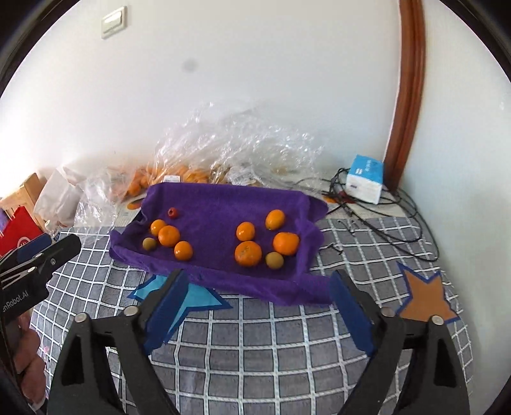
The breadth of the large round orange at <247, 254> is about 4 cm.
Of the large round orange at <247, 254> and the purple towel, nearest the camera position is the large round orange.
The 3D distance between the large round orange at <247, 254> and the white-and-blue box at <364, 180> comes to 31 cm.
